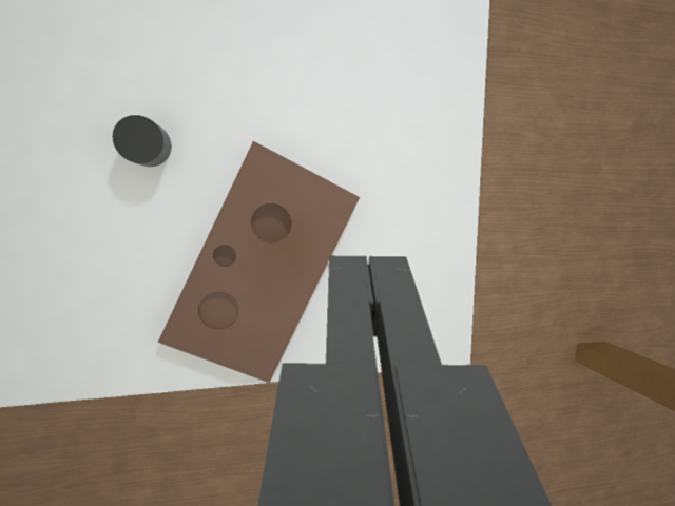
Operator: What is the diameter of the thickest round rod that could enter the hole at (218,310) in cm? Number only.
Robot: 3.2
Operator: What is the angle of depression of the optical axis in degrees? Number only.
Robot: 77
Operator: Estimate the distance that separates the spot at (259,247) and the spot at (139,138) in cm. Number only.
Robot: 11.4
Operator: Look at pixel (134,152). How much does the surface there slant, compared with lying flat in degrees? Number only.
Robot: 0
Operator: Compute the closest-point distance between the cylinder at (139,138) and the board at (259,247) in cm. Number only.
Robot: 5.2
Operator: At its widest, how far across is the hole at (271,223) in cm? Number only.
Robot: 3.2
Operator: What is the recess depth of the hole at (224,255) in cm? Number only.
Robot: 0.7
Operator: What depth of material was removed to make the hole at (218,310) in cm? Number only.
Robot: 0.4
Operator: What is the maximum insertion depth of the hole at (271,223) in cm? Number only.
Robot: 0.8
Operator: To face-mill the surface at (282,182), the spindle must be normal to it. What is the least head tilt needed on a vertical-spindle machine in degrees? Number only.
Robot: 0
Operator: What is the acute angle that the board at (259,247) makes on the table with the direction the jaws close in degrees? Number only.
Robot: 64
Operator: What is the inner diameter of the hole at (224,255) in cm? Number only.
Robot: 1.8
